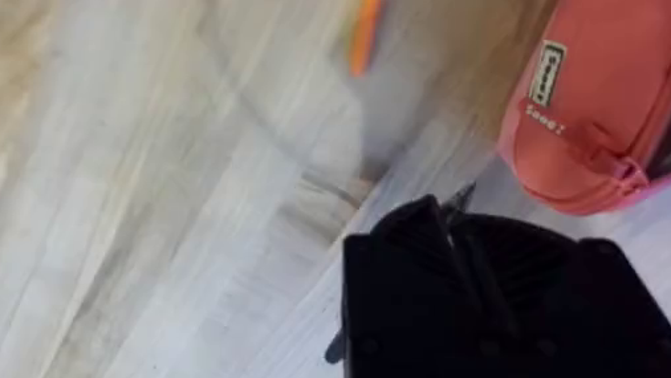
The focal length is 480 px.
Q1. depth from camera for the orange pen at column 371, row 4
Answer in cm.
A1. Approximately 27.1 centimeters.

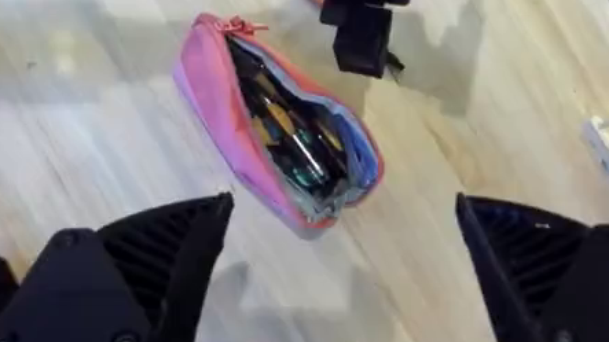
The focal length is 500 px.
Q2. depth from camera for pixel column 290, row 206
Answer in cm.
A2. Approximately 45.6 centimeters.

